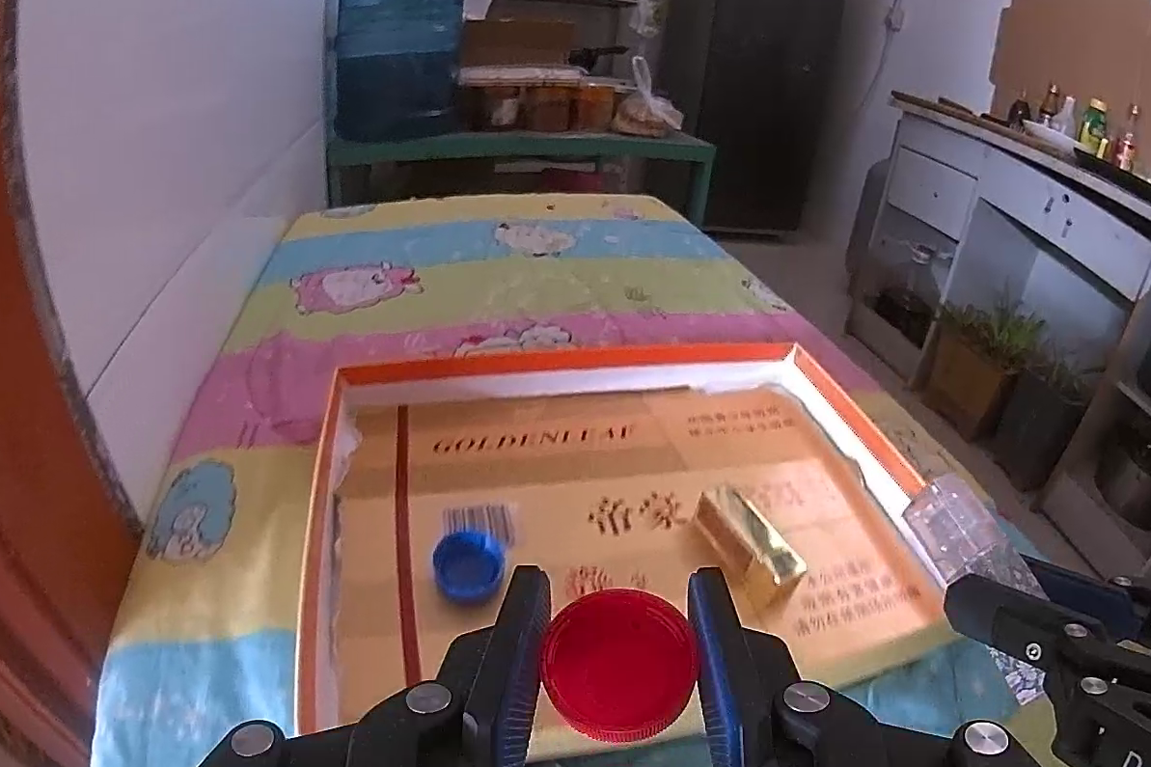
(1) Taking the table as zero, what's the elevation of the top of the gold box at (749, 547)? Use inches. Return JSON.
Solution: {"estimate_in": 0.8}
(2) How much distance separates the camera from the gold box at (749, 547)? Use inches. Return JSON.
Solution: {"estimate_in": 10.1}
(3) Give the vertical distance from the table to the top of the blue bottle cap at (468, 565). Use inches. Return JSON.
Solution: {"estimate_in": 0.7}
